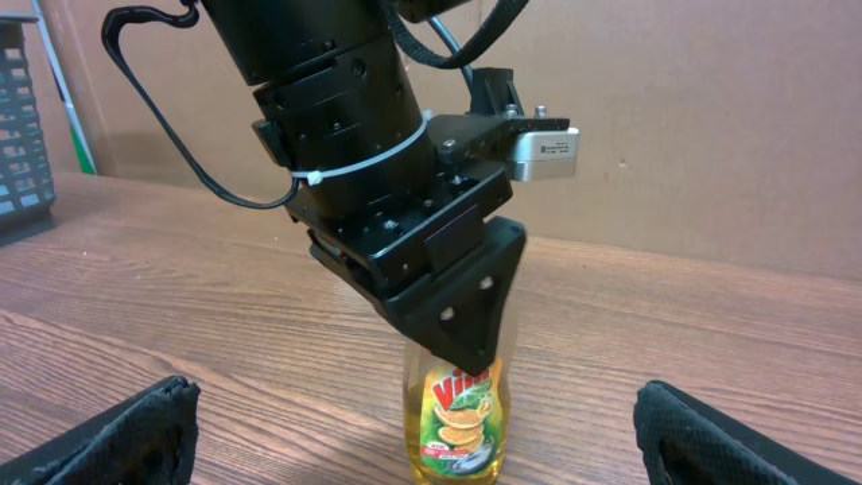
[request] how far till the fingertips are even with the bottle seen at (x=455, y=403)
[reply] 9.6 cm from the fingertips.
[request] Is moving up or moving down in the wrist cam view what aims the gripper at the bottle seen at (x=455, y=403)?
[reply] Camera frame says down.
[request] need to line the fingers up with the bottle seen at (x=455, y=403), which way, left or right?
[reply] Pretty sure it's right.
